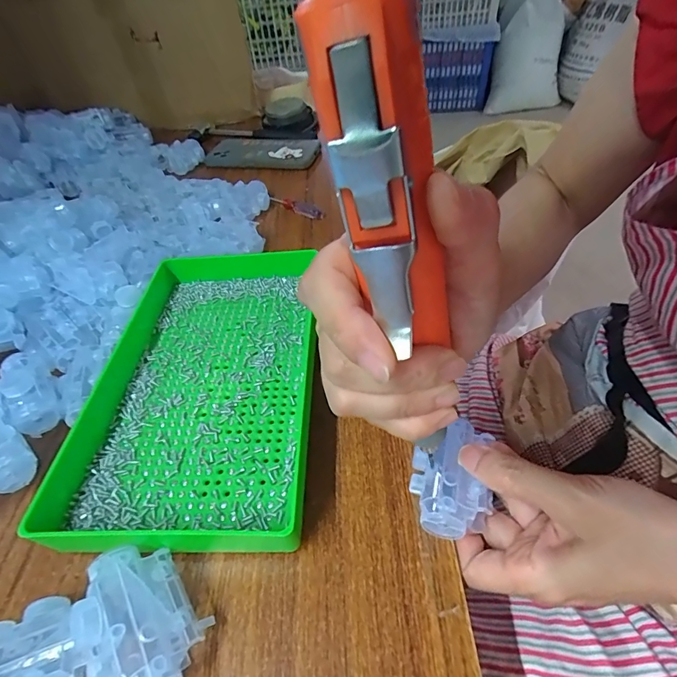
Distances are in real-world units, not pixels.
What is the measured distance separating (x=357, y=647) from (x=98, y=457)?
0.20m

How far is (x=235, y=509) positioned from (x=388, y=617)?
0.333 feet

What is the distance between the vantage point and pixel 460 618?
0.21 m

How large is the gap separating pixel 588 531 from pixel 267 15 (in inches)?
75.39

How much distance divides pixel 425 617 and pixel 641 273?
0.24 meters

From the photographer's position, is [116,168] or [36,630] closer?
[36,630]

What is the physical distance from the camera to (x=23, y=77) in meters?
0.69

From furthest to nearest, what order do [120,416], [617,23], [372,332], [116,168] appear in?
[617,23]
[116,168]
[120,416]
[372,332]

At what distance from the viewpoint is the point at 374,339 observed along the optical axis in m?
0.14

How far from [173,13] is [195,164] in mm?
207

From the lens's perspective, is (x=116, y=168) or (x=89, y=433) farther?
(x=116, y=168)

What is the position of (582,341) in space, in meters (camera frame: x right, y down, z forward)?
(0.223, 0.003, 0.372)

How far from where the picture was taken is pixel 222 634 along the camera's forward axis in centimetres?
20.9

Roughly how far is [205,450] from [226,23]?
2.403 ft

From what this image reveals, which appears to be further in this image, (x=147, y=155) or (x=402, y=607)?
(x=147, y=155)

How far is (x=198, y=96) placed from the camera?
799mm

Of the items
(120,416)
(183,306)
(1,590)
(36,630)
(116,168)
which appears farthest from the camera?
(116,168)

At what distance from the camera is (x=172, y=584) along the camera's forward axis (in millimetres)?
210

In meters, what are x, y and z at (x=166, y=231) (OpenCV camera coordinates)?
(-0.183, -0.114, 0.433)

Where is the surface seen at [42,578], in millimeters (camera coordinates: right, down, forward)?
(-171, 138, 234)

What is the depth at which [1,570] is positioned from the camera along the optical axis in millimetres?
239

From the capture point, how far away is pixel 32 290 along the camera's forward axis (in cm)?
35.6

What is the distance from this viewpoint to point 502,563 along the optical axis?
0.697 ft
